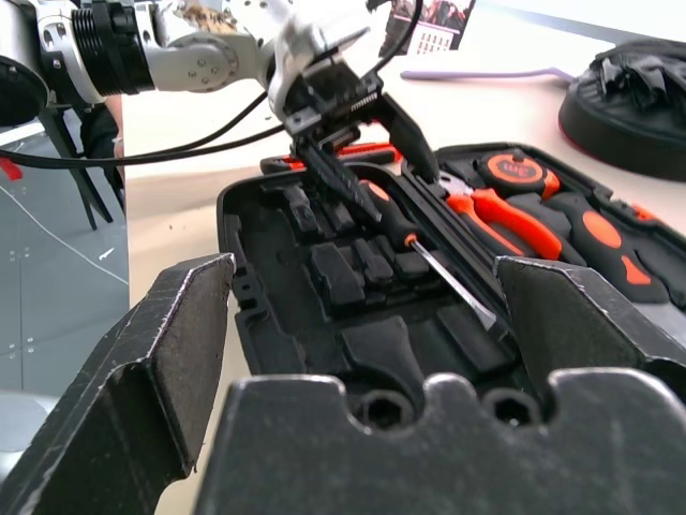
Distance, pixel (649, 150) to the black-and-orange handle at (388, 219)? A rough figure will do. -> 31 cm
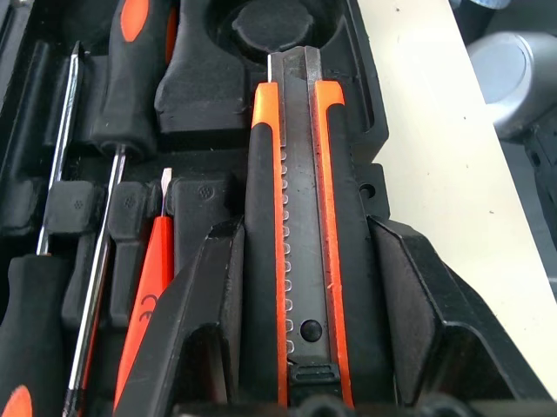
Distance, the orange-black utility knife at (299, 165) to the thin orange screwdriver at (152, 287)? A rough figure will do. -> 5 cm
